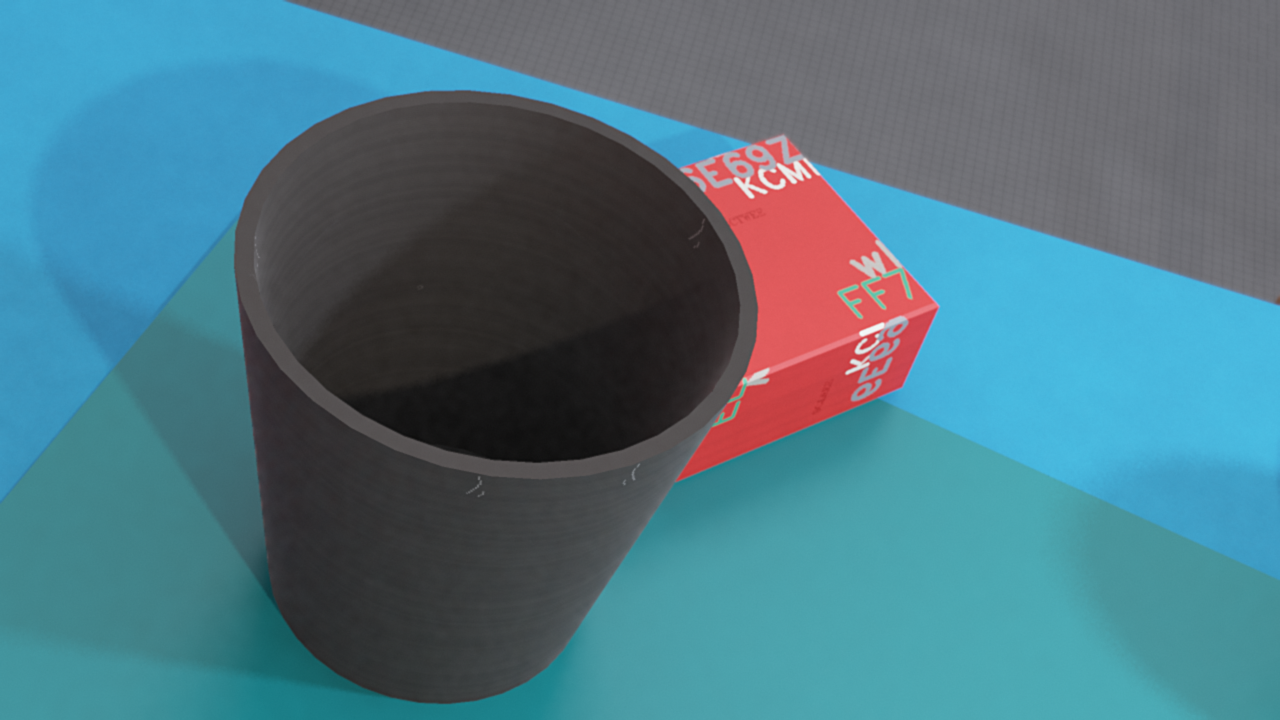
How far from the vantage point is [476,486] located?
32.4 centimetres

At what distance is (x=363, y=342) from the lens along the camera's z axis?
1.303ft

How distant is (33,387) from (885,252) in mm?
168

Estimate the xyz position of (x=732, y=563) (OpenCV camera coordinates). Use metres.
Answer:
(0.018, 0.039, 0.422)

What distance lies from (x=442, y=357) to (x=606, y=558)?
65 millimetres

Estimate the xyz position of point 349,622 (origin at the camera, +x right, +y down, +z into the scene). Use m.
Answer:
(-0.048, 0.043, 0.369)

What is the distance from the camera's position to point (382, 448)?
0.32 metres

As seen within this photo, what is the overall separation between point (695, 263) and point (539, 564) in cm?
5.9

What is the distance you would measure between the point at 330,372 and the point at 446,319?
0.02 m

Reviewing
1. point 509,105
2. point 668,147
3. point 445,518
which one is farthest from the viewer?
point 668,147

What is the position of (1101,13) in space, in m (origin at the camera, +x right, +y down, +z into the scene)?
(0.391, -0.293, 1.888)

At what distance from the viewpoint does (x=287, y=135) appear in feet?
1.55

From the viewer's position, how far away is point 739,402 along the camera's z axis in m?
0.42

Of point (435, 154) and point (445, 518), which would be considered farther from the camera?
point (435, 154)

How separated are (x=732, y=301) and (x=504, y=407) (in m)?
0.07

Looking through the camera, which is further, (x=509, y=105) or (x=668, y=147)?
(x=668, y=147)

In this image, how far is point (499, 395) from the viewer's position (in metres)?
0.41

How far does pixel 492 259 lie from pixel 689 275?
0.04m

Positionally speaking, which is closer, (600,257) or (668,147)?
(600,257)

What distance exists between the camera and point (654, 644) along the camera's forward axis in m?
0.41

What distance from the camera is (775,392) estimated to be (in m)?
0.43

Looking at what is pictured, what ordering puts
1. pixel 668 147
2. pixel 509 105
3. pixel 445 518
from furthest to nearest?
pixel 668 147 > pixel 509 105 > pixel 445 518

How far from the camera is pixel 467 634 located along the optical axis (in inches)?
14.36
